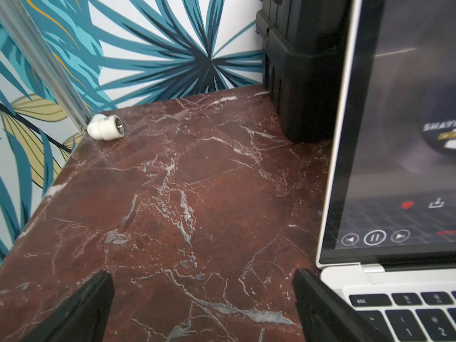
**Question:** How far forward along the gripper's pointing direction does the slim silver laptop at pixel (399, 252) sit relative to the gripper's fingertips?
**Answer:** 4.3 cm or so.

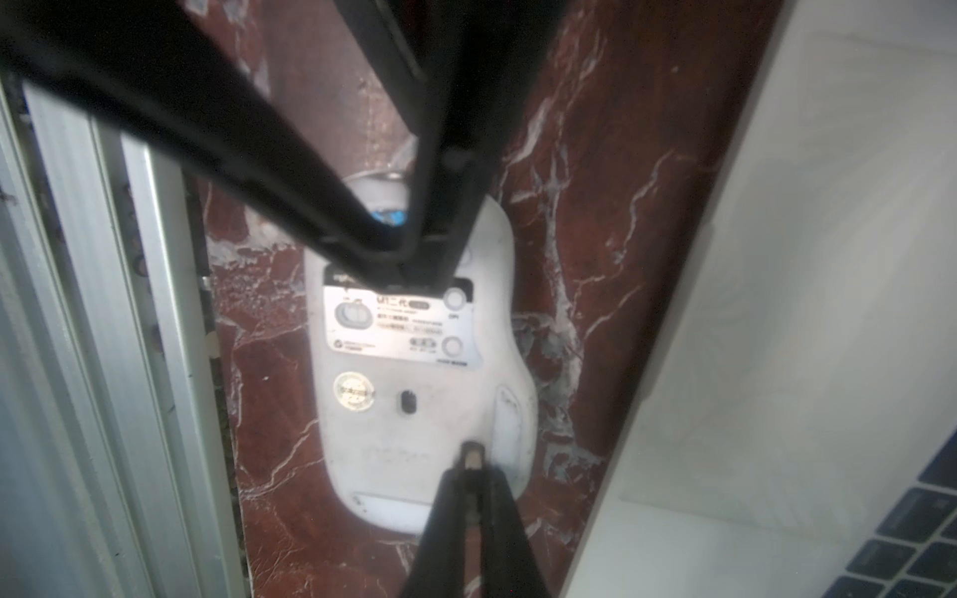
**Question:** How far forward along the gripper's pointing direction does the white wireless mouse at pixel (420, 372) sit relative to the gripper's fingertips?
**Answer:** 0.7 cm or so.

